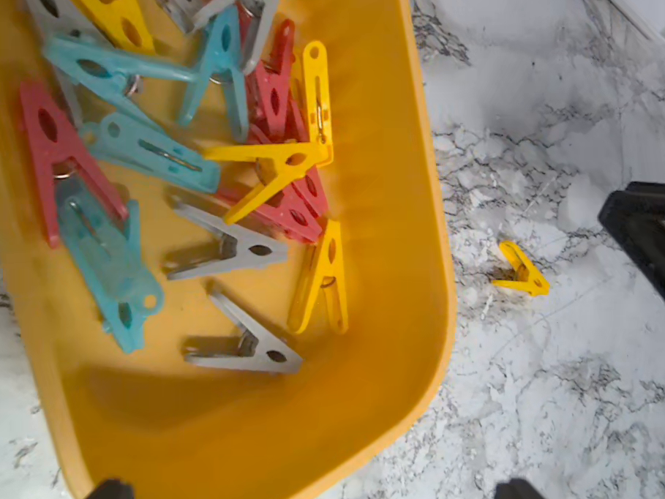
Query: For pixel 12,233 and pixel 407,18, whose distance to the camera is larger?
Result: Pixel 407,18.
Query: Let me know the depth of pixel 8,219.
Result: About 0.119 meters.
Query: Is pixel 413,473 further away from the camera than pixel 642,121? (yes/no)
Result: No.
Query: Please tell me the depth of pixel 488,310 as seen from the camera.
Result: About 0.340 meters.
